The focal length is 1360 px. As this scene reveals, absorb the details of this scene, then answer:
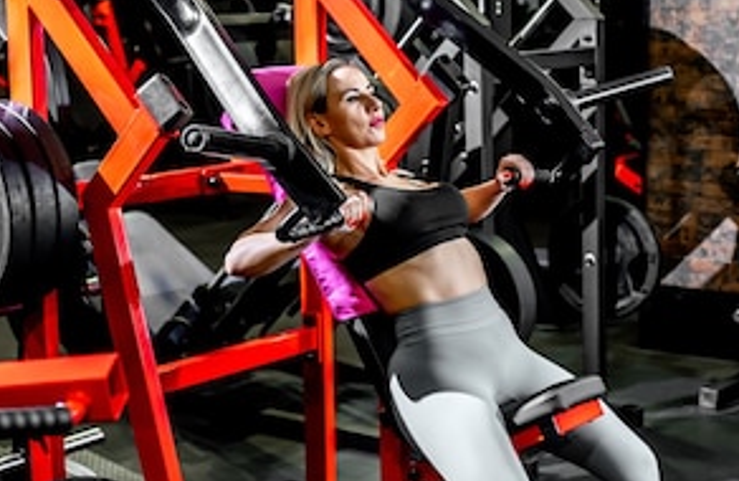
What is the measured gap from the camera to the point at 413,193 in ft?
9.23

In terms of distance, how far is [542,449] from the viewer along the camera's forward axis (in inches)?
111

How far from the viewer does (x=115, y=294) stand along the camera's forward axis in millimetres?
2684

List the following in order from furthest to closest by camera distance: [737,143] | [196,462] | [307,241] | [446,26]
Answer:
[737,143]
[196,462]
[446,26]
[307,241]

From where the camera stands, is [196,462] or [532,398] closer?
[532,398]

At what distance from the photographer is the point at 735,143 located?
539cm

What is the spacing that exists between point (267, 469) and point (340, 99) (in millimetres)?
1817

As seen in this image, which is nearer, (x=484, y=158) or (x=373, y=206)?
(x=373, y=206)

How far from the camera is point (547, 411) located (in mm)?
2548

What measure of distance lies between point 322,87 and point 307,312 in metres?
0.91

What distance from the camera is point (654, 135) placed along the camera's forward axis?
18.4 feet

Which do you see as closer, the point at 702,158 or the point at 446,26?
the point at 446,26

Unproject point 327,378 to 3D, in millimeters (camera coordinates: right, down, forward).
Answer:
(-113, 373, 3680)

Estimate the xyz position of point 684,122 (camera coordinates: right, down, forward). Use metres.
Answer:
(1.27, -0.47, 5.51)

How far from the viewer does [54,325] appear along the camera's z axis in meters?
3.17

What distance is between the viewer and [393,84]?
333 cm

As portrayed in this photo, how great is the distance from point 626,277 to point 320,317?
2272 millimetres

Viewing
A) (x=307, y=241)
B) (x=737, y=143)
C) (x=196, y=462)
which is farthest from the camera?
(x=737, y=143)

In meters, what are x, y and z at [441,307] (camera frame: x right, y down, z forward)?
(0.15, 0.14, 2.75)

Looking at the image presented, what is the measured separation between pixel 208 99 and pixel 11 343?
4.80ft

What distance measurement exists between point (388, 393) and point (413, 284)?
0.76 ft

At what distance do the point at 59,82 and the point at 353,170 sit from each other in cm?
236

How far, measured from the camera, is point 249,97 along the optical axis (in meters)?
2.47
